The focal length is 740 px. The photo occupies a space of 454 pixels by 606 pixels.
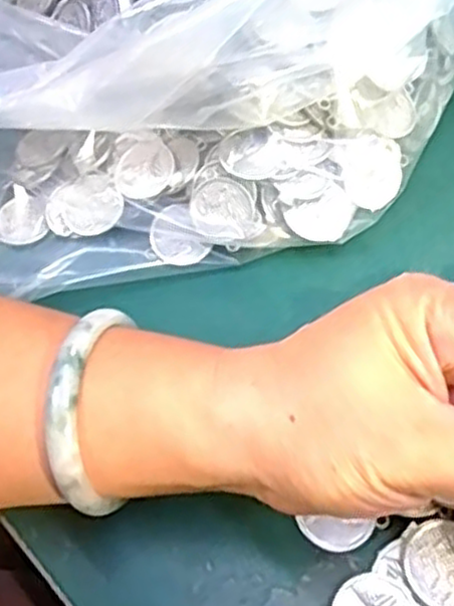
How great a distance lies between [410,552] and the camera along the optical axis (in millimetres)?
277

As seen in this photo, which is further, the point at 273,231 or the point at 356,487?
the point at 273,231

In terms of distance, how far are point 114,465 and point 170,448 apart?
0.067ft

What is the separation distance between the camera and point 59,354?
0.246m

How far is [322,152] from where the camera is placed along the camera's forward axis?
1.072 feet

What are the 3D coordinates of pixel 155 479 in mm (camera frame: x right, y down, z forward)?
(-23, 55, 246)

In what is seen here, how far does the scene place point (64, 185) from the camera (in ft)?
1.146

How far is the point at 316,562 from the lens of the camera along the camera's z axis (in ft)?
0.935

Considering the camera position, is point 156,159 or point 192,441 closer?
point 192,441

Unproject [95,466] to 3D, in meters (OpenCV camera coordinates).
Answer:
(-0.042, 0.051, 0.244)

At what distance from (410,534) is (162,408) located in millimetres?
106

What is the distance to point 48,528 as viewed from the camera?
290 mm

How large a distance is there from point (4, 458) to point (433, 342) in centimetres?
14.2

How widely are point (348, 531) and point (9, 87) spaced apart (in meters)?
0.213

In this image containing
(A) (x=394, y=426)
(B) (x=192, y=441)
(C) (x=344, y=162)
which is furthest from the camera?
(C) (x=344, y=162)

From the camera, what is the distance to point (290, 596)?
279mm

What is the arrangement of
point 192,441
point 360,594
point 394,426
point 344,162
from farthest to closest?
point 344,162 > point 360,594 > point 192,441 > point 394,426

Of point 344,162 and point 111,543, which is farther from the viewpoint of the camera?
point 344,162

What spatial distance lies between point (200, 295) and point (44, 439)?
0.117 metres

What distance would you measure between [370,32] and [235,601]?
0.229 meters

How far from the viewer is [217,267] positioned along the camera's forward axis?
1.107 ft

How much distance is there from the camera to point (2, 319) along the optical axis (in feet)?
0.855

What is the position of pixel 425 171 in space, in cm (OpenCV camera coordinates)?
(9.6, -6.4, 35.8)
